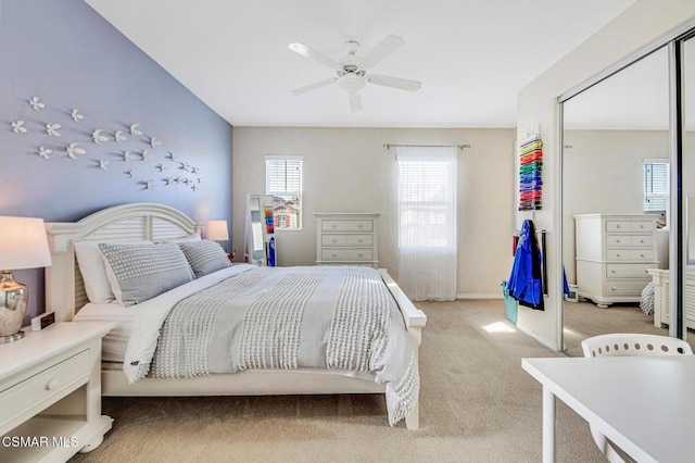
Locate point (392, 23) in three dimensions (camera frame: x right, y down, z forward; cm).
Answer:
(34, -156, 233)

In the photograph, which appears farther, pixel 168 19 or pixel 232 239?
pixel 232 239

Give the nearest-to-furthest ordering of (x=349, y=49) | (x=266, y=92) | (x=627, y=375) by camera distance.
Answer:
(x=627, y=375) → (x=349, y=49) → (x=266, y=92)

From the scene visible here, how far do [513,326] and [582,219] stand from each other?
1533mm

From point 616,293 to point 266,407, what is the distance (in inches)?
104

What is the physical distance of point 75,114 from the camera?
2.04 meters

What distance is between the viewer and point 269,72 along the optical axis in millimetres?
3068

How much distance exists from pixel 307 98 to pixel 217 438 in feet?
11.2

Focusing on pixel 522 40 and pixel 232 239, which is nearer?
pixel 522 40

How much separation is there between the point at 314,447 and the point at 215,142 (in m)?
3.80

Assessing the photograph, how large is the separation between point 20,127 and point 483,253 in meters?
5.17

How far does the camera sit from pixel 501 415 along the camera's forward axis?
1939 mm

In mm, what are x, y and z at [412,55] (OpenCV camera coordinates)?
(578, -1570, 2775)

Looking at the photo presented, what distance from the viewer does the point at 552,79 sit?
299cm

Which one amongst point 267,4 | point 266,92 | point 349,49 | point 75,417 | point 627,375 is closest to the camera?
point 627,375

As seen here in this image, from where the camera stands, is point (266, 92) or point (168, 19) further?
point (266, 92)

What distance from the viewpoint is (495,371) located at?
8.30 feet

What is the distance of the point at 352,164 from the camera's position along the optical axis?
4.83 meters

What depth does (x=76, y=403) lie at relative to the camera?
167 cm

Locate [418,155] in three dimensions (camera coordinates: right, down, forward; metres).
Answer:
(1.10, -1.17, 4.81)

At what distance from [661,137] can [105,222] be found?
374 cm

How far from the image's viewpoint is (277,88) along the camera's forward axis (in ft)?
11.3

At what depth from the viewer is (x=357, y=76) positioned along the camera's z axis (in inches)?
99.3
